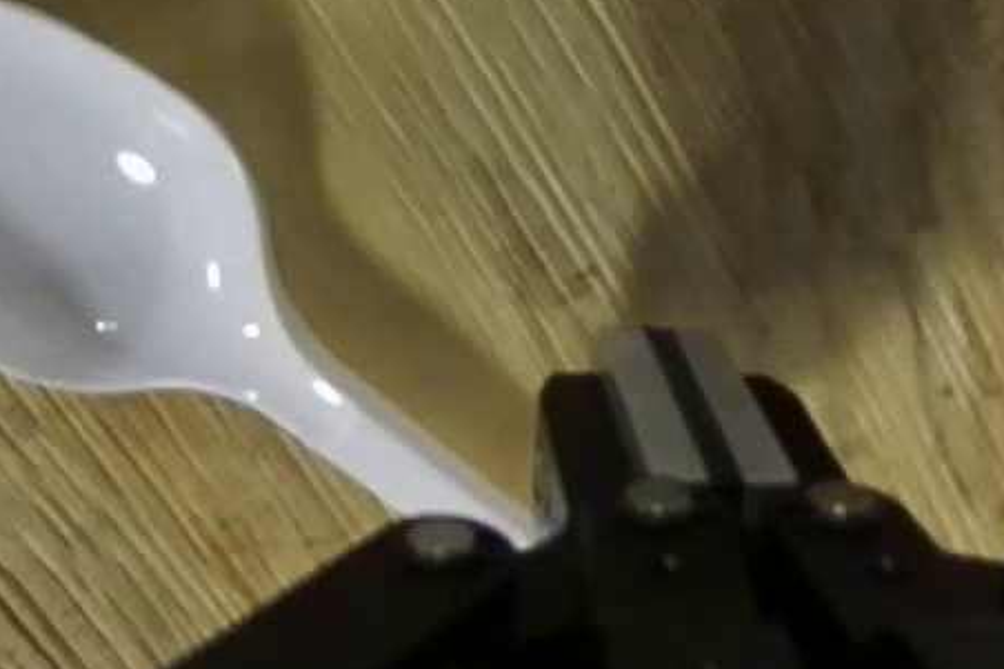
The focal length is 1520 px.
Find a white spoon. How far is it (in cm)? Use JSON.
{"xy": [23, 176], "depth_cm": 17.0}
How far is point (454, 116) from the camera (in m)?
0.177
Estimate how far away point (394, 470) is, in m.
0.176
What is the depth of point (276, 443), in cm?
18.1
